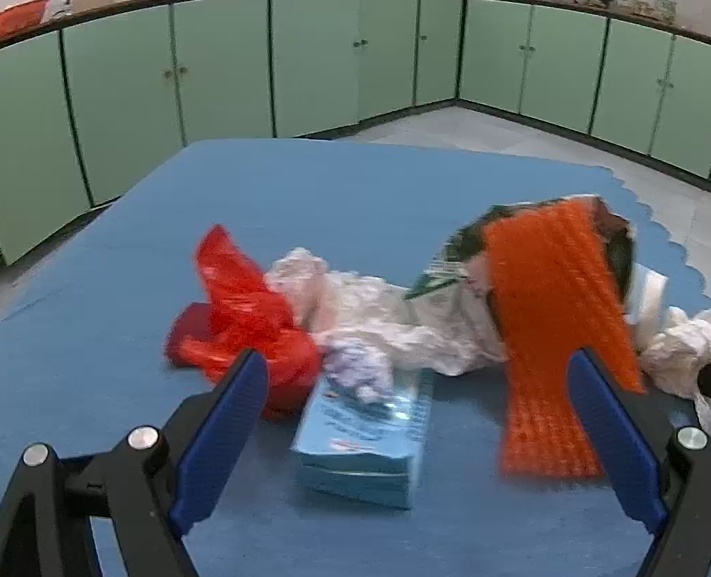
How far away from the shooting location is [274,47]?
1585mm

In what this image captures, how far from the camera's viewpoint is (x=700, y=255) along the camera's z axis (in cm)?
113.9

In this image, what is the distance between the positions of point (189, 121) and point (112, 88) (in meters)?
0.364

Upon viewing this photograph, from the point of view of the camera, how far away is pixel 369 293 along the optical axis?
20.8cm

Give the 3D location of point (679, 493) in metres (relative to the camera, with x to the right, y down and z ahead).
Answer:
(0.056, 0.040, 0.054)

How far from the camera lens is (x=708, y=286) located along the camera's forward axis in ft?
3.298

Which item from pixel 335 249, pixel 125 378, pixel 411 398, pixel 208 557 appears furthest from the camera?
pixel 335 249

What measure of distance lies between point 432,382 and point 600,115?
89.73 inches

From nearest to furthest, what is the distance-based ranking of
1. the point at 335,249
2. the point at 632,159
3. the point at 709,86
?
the point at 335,249, the point at 709,86, the point at 632,159

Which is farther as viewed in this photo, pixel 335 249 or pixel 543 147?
pixel 543 147

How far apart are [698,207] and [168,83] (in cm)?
231.1

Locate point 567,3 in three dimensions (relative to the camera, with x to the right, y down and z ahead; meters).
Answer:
(1.094, -1.527, 1.693)

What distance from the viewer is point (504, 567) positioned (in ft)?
0.465

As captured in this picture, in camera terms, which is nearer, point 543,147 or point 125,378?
point 125,378

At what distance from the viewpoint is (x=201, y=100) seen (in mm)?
1506

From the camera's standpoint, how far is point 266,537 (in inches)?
6.31

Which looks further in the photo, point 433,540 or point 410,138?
point 410,138

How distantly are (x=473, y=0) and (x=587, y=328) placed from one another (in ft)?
8.727

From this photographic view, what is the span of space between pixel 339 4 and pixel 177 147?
3.227ft

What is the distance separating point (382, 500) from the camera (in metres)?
0.171

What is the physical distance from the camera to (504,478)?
0.175 metres

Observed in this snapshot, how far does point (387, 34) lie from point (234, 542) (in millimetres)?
2263

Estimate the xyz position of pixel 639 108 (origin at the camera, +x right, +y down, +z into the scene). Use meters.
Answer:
(1.432, -0.906, 1.669)
